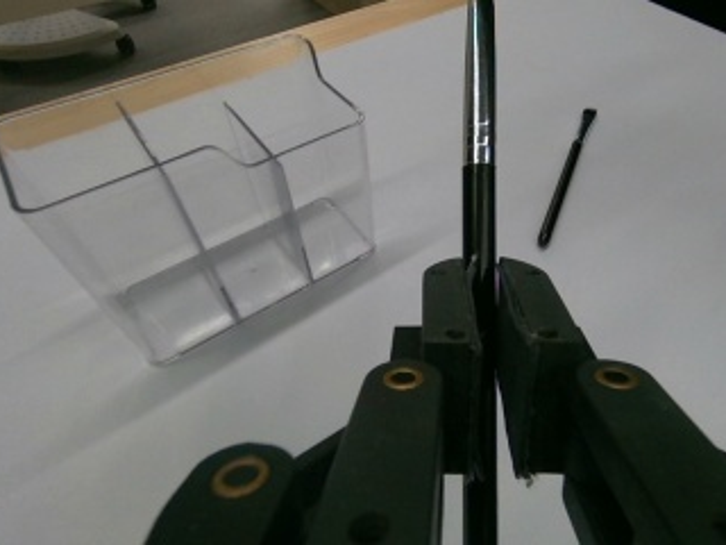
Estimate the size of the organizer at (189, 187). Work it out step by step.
Real span: about 12.4 cm
Edges: (54, 250), (367, 156)
Span in pixels = sqrt((367 - 54)^2 + (250 - 156)^2) = 327 px
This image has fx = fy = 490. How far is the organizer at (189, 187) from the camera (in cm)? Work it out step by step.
Depth = focal length * real span / span in pixels = 490 * 12.4 / 327 = 18.6 cm
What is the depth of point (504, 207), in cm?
30.4
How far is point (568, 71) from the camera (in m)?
0.411
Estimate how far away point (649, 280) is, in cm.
27.0
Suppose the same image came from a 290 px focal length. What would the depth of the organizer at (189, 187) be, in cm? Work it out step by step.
Depth = focal length * real span / span in pixels = 290 * 12.4 / 327 = 11.0 cm
